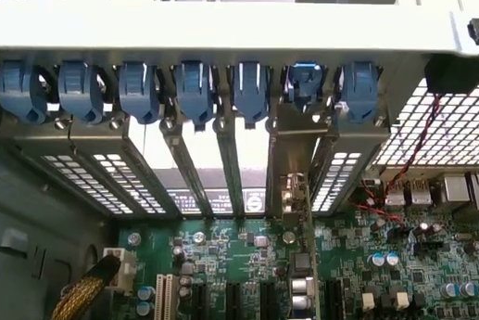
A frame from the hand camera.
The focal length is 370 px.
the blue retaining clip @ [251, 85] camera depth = 129 millimeters
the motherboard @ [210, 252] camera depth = 236 millimeters
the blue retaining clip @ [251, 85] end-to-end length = 24 millimeters
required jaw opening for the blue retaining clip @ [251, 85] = 12 millimeters
